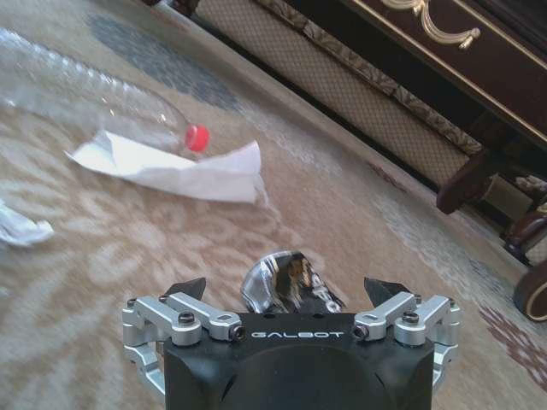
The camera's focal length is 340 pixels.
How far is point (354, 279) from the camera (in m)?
0.427
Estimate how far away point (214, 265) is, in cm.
29.5
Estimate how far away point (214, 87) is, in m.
0.847
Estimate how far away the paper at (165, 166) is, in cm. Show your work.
True size ≈ 17.8 cm
Endpoints: (72, 159), (258, 173)
Size in the image = √((258 − 72)² + (173 − 159)²) = 187 px
Depth = focal length × true size / size in the image = 340 × 17.8 / 187 = 32.4 cm
